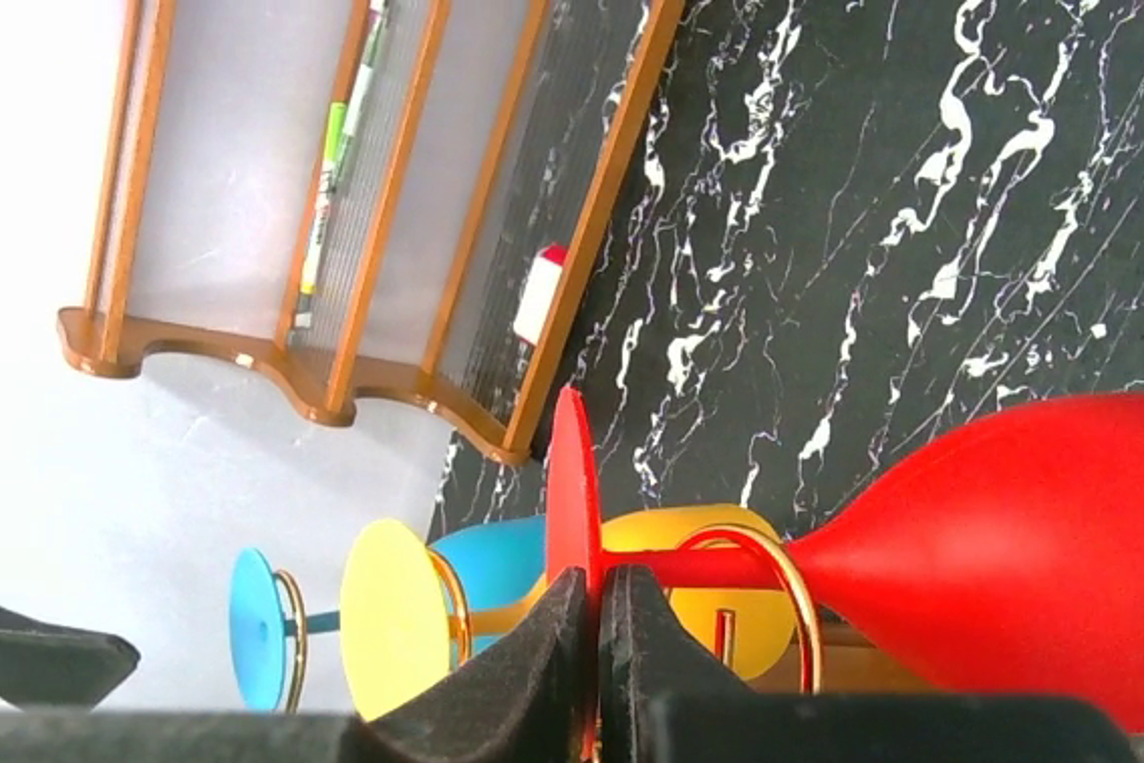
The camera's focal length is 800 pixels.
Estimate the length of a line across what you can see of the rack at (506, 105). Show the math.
True size ≈ 33.4 cm
Opposite edges: (110, 129), (603, 233)
Size in the image = sqrt((603 - 110)^2 + (233 - 129)^2) = 504 px
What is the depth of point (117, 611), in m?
0.684
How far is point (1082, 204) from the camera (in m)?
0.360
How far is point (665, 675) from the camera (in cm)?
9.0
